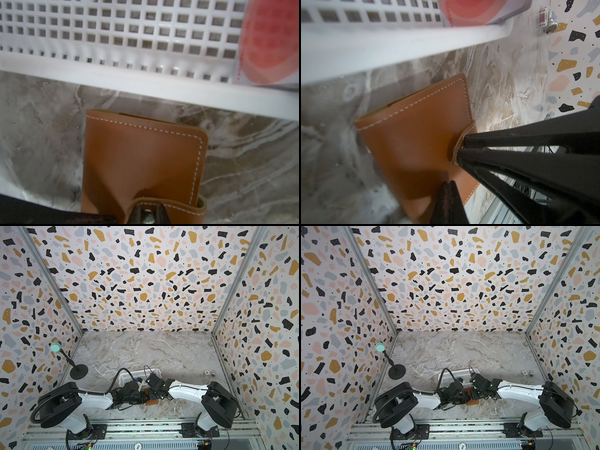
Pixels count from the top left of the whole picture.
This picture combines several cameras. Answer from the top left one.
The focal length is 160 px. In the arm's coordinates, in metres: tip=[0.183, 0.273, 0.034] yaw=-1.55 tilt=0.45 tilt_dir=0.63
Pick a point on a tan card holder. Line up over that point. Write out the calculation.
Tan card holder: at (140, 158)
Spot straight below the gripper: (146, 214)
Gap right in the picture ≈ -0.004 m
Gap up in the picture ≈ 0.030 m
Picture right, in the arm's axes = (cos(yaw), sin(yaw)) = (cos(-1.55), sin(-1.55)) = (0.021, -1.000)
Picture up, in the arm's axes = (-sin(yaw), cos(yaw)) = (1.000, 0.021)
Move = gap right · picture right + gap up · picture up = -0.004 · (0.021, -1.000) + 0.030 · (1.000, 0.021) = (0.030, 0.005) m
Goal = tip + move = (0.183, 0.273) + (0.030, 0.005) = (0.213, 0.278) m
Length of the move = √(0.030² + 0.005²) = 0.030 m
Lined up before the move (within 0.02 m)? 0.030 ≥ 0.02, so no
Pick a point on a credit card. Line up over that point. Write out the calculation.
Credit card: at (293, 31)
Spot straight below the gripper: (146, 214)
Gap right in the picture ≈ 0.055 m
Gap up in the picture ≈ 0.082 m
Picture right, in the arm's axes = (cos(yaw), sin(yaw)) = (cos(-1.55), sin(-1.55)) = (0.021, -1.000)
Picture up, in the arm's axes = (-sin(yaw), cos(yaw)) = (1.000, 0.021)
Move = gap right · picture right + gap up · picture up = 0.055 · (0.021, -1.000) + 0.082 · (1.000, 0.021) = (0.083, -0.053) m
Goal = tip + move = (0.183, 0.273) + (0.083, -0.053) = (0.266, 0.220) m
Length of the move = √(0.083² + (-0.053)²) = 0.098 m
Lined up before the move (within 0.02 m)? 0.098 ≥ 0.02, so no
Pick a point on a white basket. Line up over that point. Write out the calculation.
White basket: at (95, 22)
Spot straight below the gripper: (146, 214)
Gap right in the picture ≈ -0.038 m
Gap up in the picture ≈ 0.109 m
Picture right, in the arm's axes = (cos(yaw), sin(yaw)) = (cos(-1.55), sin(-1.55)) = (0.021, -1.000)
Picture up, in the arm's axes = (-sin(yaw), cos(yaw)) = (1.000, 0.021)
Move = gap right · picture right + gap up · picture up = -0.038 · (0.021, -1.000) + 0.109 · (1.000, 0.021) = (0.108, 0.040) m
Goal = tip + move = (0.183, 0.273) + (0.108, 0.040) = (0.291, 0.313) m
Length of the move = √(0.108² + 0.040²) = 0.115 m
Lined up before the move (within 0.02 m)? 0.115 ≥ 0.02, so no
